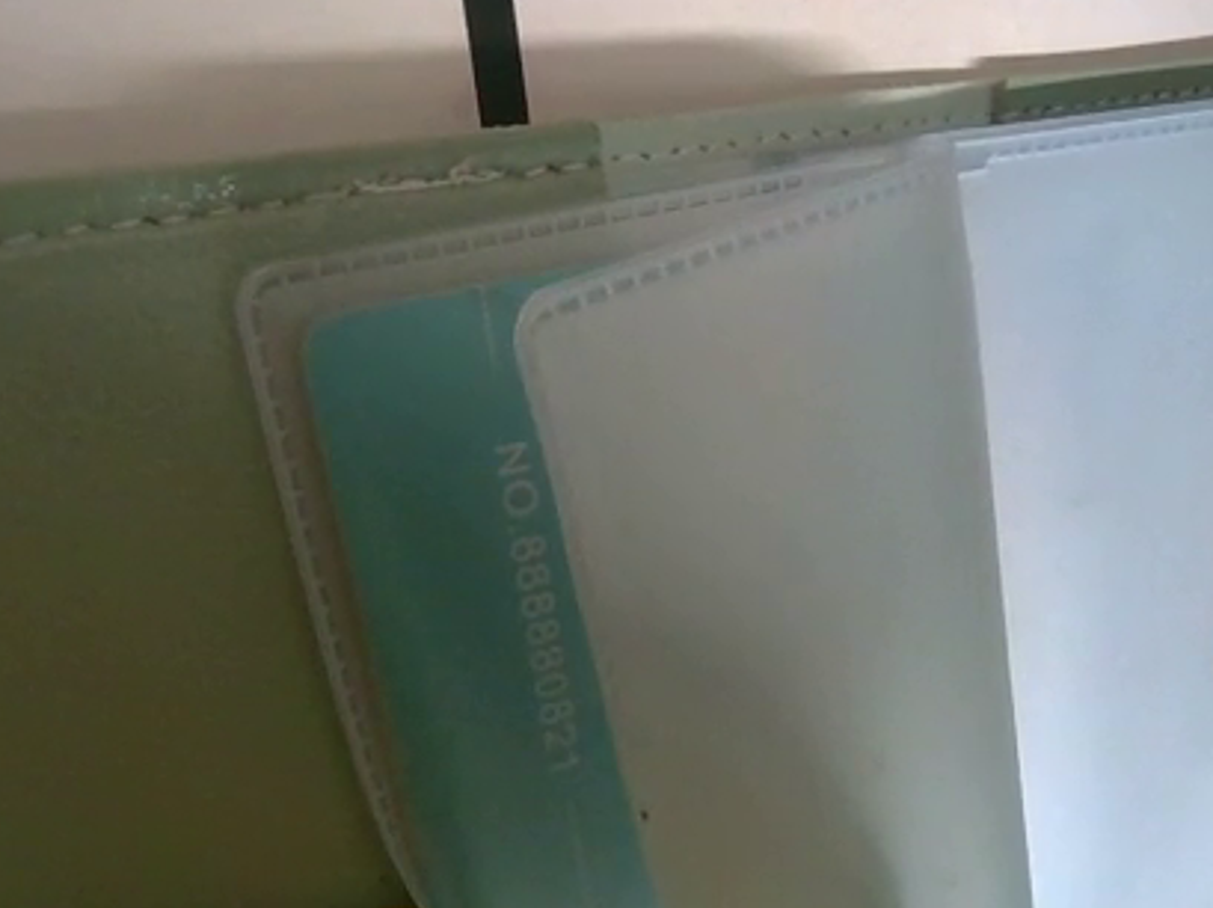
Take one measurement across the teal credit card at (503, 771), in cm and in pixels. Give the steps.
True size ≈ 1.6 cm
Endpoints: (393, 792), (612, 752)
Size in pixels = √((612 − 393)² + (792 − 752)²) = 223 px
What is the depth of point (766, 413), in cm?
8.8
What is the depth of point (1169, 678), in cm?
13.1
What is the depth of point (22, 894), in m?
0.078
